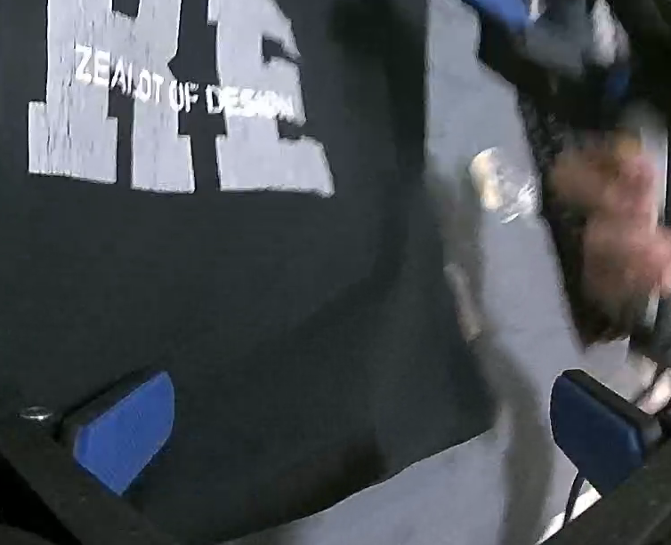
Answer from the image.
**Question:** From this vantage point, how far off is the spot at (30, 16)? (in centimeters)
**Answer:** 13.5

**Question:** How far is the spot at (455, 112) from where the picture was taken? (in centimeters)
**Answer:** 44.4

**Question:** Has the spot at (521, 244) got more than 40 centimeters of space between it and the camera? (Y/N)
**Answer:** Y

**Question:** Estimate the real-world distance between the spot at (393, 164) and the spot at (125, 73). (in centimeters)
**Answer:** 13.5

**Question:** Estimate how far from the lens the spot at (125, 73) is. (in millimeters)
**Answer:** 157

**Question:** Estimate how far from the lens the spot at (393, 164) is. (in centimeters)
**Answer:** 26.8

